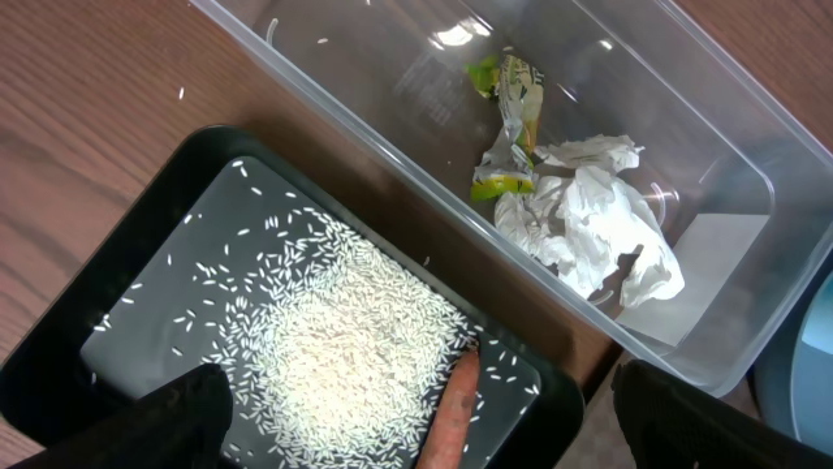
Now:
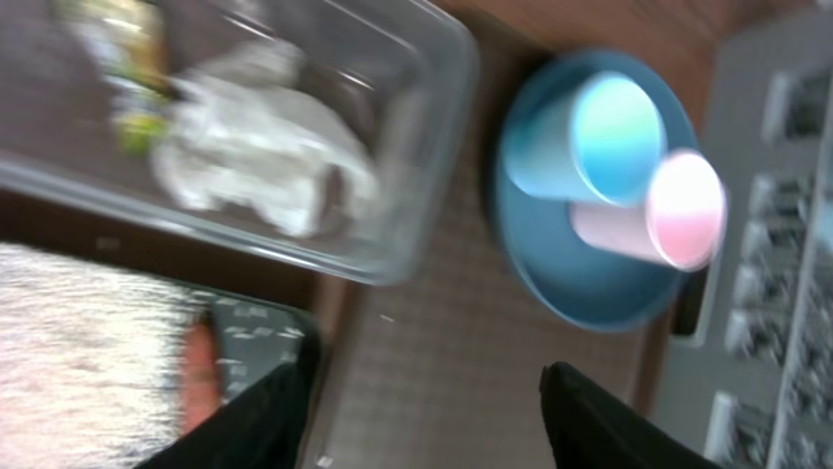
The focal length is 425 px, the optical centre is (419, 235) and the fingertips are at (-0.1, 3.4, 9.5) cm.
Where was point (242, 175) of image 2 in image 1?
[569, 245]
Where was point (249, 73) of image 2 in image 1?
[607, 164]
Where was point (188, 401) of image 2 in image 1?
[440, 417]
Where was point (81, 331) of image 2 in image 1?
[391, 327]
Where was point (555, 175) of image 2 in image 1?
out of view
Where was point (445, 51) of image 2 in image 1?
[819, 199]
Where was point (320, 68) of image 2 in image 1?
[643, 167]
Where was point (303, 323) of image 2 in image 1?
[545, 385]
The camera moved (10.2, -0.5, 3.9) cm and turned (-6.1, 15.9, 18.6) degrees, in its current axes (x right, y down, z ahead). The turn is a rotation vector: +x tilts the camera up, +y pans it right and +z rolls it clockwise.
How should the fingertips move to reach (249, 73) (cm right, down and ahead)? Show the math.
Same point in image 1: (607, 164)
Lens distortion: small
With the camera's turn undone = (607, 164) rotated by (6.1, -15.9, -18.6) degrees = (446, 88)
Disparity in x = 446 - 249 = 197 px
Pixels from centre = 446 - 419 = 27 px
Depth = (focal length * move right - pixels from centre * move ahead) / disparity = (425 * 10.2 - 27 * 3.9) / 197 = (4335 - 105.3) / 197 = 4229.7 / 197 = 21.5 cm
Right of the camera = (x - centre x) * depth / focal length = (249 - 419) * 21.5 / 425 = -8.6 cm
Down from the camera = (y - centre y) * depth / focal length = (73 - 235) * 21.5 / 425 = -8.2 cm
Offset = (right, down, depth) - fingertips = (-8.6, -8.2, 21.5) - (-0.1, 3.4, 9.5) = (-8.5, -11.6, 12.0) cm
Between the fingers? no
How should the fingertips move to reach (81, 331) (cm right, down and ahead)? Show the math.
Same point in image 1: (391, 327)
Lens distortion: small
With the camera's turn undone = (391, 327) rotated by (6.1, -15.9, -18.6) degrees = (296, 308)
Disparity in x = 296 - 81 = 215 px
Pixels from centre = 296 - 419 = -123 px
Depth = (focal length * move right - pixels from centre * move ahead) / disparity = (425 * 10.2 - (-123) * 3.9) / 215 = (4335 - (-479.7)) / 215 = 4814.7 / 215 = 22.4 cm
Right of the camera ~ -18.1 cm
Down from the camera ~ 5.2 cm
Offset = (right, down, depth) - fingertips = (-18.1, 5.2, 22.4) - (-0.1, 3.4, 9.5) = (-18.0, 1.8, 12.9) cm
Between the fingers? no
